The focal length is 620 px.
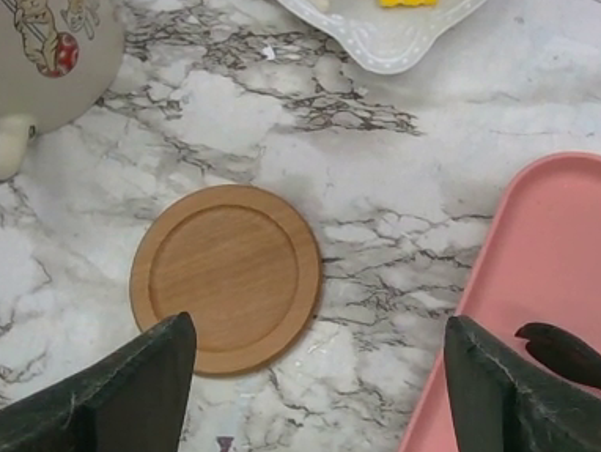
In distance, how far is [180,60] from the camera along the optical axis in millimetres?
337

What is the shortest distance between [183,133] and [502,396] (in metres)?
0.255

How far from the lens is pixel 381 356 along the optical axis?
26.8cm

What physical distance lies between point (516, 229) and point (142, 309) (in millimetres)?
175

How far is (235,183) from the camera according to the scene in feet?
1.009

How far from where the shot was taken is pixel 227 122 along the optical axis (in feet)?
1.049

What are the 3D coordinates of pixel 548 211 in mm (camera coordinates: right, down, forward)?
(113, -6, 275)

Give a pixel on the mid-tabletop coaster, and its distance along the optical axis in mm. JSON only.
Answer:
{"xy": [225, 279], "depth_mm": 285}

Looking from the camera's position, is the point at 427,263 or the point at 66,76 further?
the point at 66,76

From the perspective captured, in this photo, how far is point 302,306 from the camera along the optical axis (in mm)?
275

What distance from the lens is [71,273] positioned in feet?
1.001

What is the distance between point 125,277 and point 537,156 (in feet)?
0.672

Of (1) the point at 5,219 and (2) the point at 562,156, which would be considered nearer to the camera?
(2) the point at 562,156

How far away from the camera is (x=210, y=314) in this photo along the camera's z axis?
0.281 meters

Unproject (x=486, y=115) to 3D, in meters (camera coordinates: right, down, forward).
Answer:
(0.091, -0.054, 0.298)

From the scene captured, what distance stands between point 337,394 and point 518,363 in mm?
165

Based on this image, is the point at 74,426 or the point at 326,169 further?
the point at 326,169

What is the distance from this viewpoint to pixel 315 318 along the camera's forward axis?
278mm
